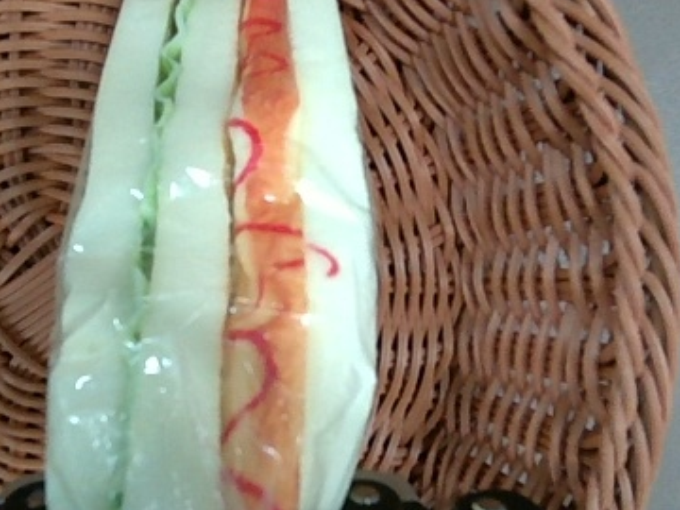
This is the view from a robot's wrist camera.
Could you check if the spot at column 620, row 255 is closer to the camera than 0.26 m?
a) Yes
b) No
a)
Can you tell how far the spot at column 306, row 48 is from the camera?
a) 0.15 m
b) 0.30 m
a)
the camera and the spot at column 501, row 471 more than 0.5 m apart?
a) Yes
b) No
b)
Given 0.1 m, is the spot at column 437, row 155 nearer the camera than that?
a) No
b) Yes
a)
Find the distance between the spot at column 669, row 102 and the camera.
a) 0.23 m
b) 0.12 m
a)
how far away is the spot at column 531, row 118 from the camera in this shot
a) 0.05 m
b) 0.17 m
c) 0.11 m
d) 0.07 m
b)
